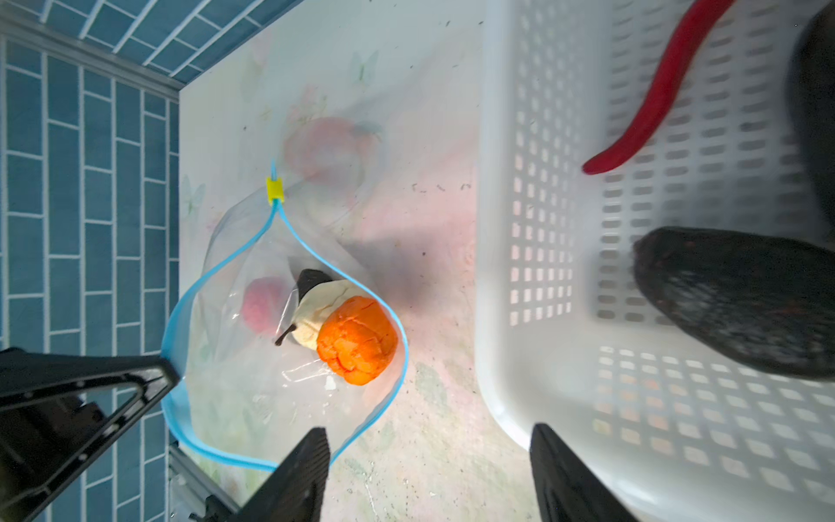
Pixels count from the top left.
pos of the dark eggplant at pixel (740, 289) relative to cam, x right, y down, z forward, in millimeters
[135, 6, 125]
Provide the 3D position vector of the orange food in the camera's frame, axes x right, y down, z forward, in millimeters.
[-48, 42, 212]
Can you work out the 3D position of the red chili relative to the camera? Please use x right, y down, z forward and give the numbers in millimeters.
[143, -119, 163]
